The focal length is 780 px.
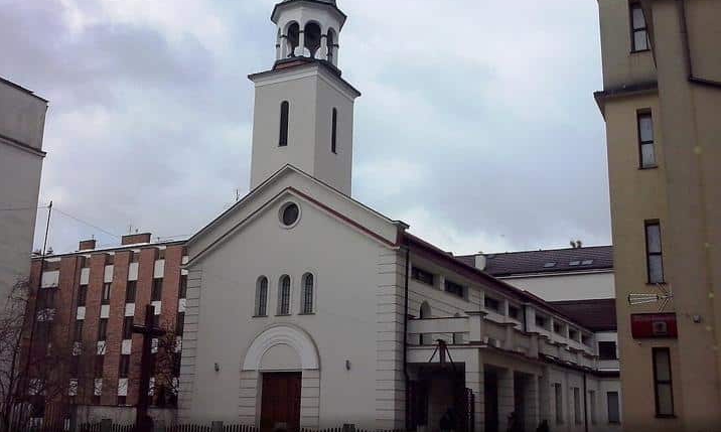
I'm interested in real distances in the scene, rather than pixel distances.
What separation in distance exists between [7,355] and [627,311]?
2402 centimetres

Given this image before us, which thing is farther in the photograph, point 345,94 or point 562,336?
point 562,336

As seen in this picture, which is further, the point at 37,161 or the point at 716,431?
the point at 37,161

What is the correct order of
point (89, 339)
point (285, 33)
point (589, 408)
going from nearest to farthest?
point (285, 33) < point (589, 408) < point (89, 339)

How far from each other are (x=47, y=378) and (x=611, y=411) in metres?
35.7

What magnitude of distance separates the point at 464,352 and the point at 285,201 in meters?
10.1

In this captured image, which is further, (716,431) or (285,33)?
(285,33)

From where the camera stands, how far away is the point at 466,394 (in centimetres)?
2879

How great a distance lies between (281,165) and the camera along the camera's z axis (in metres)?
38.3

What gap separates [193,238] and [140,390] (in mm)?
8141

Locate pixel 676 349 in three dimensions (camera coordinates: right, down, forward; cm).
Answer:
(870, 369, 2151)

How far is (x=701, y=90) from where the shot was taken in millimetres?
19009

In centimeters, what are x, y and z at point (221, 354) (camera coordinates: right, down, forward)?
(-586, 584, 3301)

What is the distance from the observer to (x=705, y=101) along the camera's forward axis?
1888cm

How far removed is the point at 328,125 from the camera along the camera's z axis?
3953cm

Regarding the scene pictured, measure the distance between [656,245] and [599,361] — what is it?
33544 mm

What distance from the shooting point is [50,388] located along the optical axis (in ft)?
111

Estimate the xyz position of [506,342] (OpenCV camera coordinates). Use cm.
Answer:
(603, 526, 3246)

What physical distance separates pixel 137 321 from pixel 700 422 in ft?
175

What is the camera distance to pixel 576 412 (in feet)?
149

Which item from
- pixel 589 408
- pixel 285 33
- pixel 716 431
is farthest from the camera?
pixel 589 408

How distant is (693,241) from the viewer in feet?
59.5

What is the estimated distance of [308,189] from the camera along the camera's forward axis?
32.9 m
